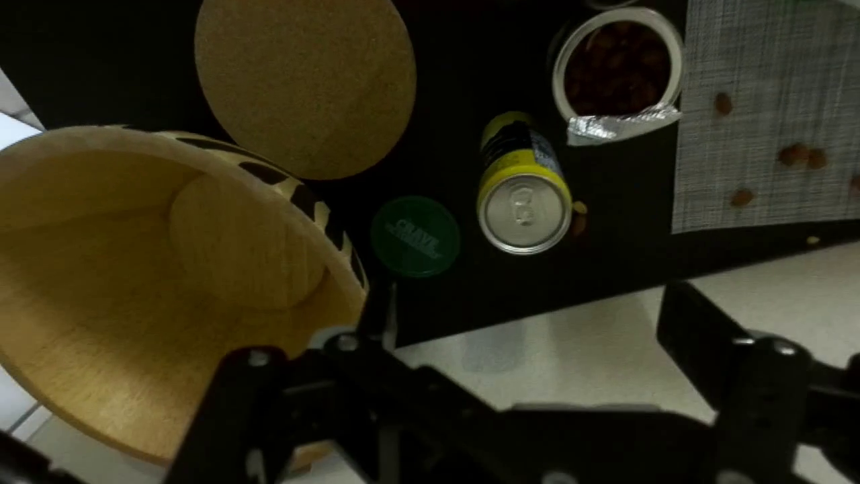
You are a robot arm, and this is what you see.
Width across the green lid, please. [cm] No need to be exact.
roughly 8 cm

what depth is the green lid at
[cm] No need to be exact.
roughly 47 cm

